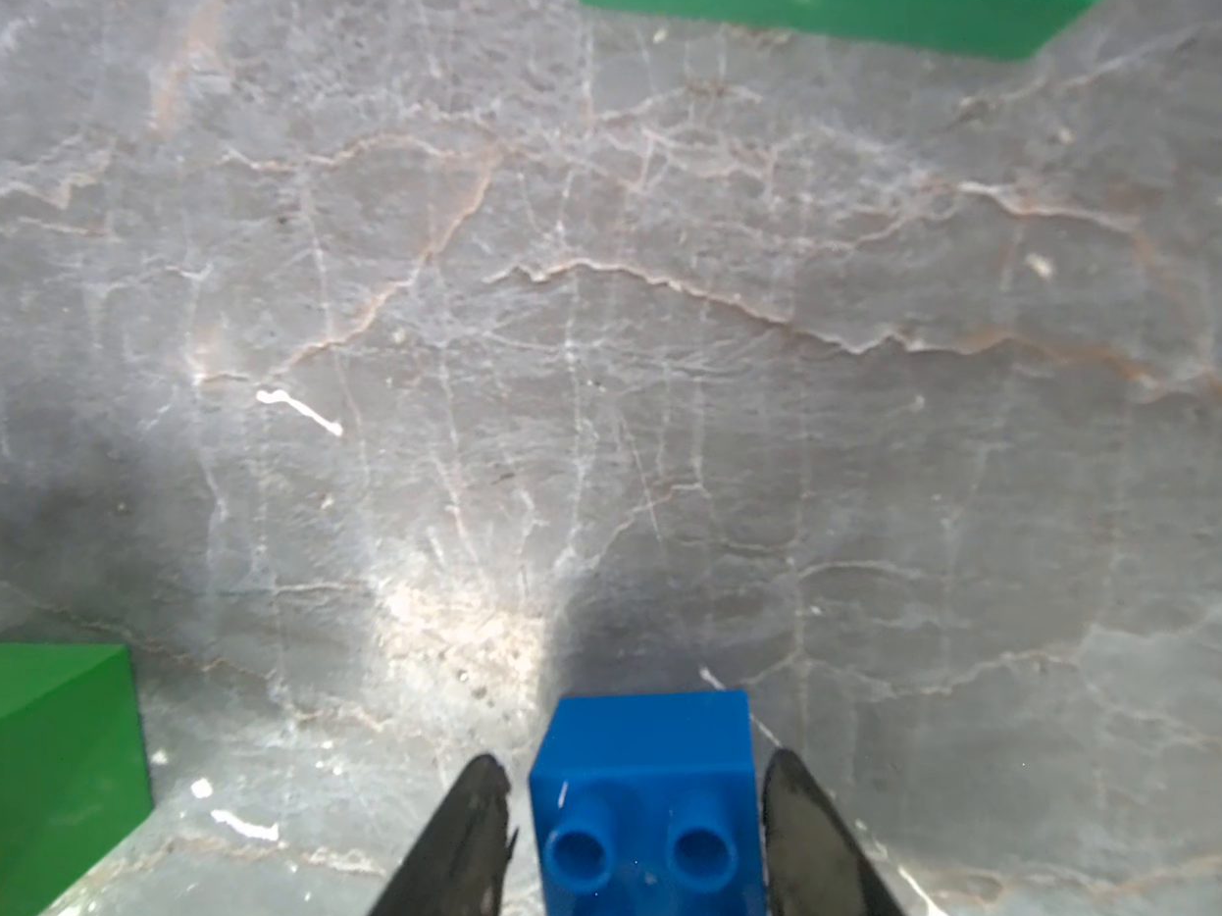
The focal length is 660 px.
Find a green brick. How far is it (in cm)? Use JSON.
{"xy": [9, 731], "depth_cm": 9.9}
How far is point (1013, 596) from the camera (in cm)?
10.0
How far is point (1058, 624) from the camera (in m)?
0.099
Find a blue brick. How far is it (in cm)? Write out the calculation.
Location: (643, 780)
Opposite edges: (539, 857), (760, 839)
Apparent span = sqrt((760 - 539)^2 + (857 - 839)^2) = 222 px
Physical span ≈ 2.8 cm
Distance = focal length * physical span / apparent span = 660 * 2.8 / 222 = 8.3 cm
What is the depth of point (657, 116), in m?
0.097
